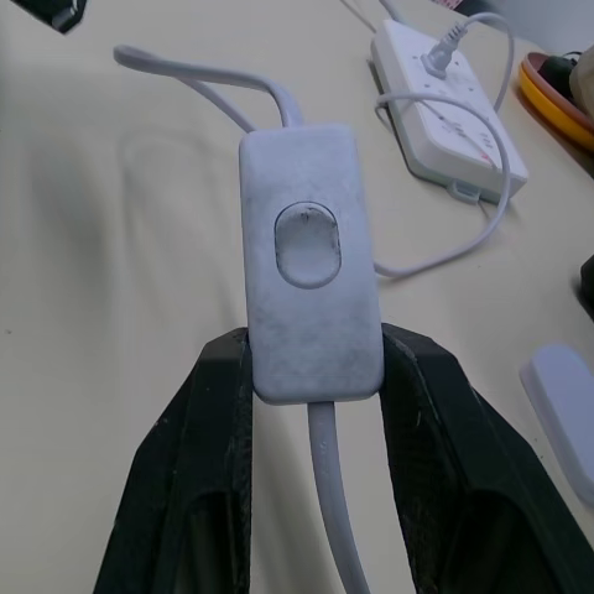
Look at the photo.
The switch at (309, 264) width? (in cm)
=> 1.2
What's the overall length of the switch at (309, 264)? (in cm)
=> 1.6
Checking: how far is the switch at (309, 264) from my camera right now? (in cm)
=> 8.9
